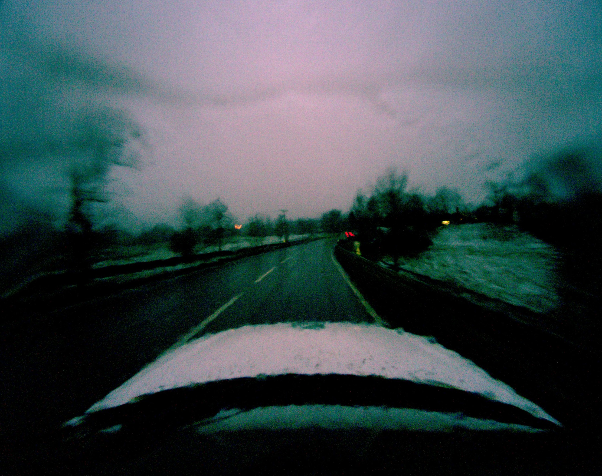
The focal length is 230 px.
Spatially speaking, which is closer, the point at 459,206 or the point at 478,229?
the point at 478,229

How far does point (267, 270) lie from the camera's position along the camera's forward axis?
9.63 metres

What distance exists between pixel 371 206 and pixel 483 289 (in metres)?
10.0

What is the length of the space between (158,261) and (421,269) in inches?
942

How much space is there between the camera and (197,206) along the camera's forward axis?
2062 centimetres

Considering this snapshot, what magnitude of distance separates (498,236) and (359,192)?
28.9 metres

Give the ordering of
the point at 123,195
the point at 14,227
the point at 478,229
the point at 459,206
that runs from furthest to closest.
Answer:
1. the point at 459,206
2. the point at 478,229
3. the point at 123,195
4. the point at 14,227

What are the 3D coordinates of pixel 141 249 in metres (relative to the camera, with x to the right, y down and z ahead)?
(-5.52, 0.41, 7.59)

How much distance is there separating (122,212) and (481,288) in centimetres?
3163

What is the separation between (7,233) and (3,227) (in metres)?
0.80

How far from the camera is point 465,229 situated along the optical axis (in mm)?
48955

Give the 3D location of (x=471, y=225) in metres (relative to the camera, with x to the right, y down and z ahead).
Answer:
(35.94, -2.34, 48.57)

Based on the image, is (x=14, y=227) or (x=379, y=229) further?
(x=379, y=229)

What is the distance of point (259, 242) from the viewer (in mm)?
36001

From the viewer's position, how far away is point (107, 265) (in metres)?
7.22

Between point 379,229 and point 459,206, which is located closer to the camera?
point 379,229

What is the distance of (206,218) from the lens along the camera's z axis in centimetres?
2178

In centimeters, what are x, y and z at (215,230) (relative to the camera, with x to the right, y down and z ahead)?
(-859, -57, 2159)

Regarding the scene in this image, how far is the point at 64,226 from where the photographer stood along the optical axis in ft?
69.2

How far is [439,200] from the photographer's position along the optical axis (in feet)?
54.9

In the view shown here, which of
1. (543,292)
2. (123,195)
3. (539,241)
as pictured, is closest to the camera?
(543,292)

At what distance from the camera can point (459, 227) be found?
1975 inches

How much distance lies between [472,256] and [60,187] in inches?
1833
